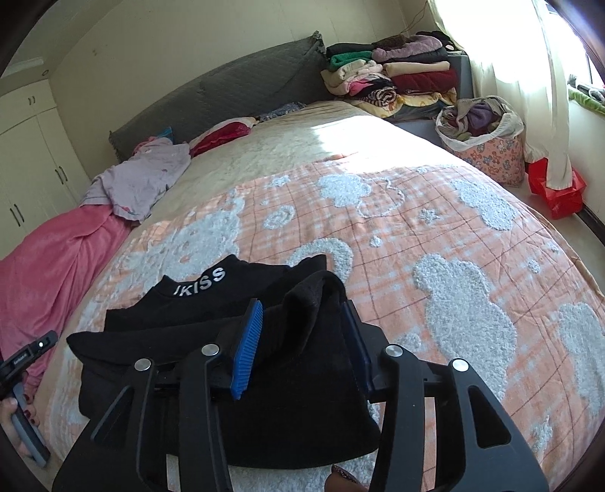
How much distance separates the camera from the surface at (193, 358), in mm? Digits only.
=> 71
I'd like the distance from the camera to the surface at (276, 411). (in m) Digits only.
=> 0.155
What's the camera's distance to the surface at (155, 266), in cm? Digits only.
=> 43.0
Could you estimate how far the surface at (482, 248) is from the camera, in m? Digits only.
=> 0.218
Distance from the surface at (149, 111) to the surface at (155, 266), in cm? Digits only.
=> 201.5
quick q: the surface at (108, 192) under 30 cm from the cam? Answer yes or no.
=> No
